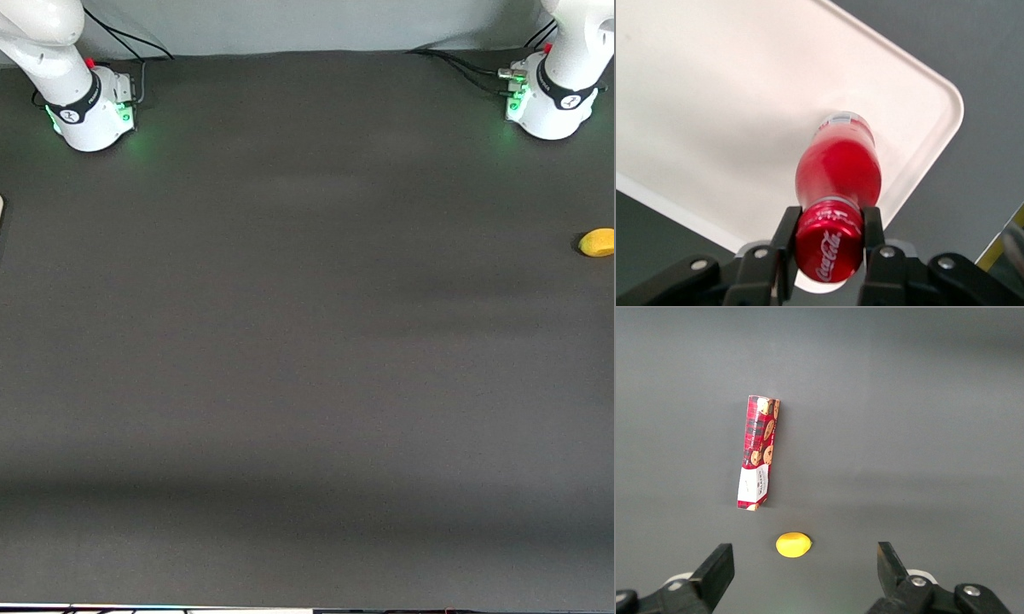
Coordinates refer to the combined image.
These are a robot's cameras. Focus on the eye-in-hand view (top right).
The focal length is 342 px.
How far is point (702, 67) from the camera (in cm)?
30.6
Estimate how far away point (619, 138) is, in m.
0.32
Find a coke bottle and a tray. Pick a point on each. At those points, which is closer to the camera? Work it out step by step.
Coke bottle: pixel (837, 170), depth ≈ 17.7 cm
Tray: pixel (695, 99), depth ≈ 31.2 cm
Comparison: 17.7 < 31.2
Closer to the camera: coke bottle
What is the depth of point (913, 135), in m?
0.32
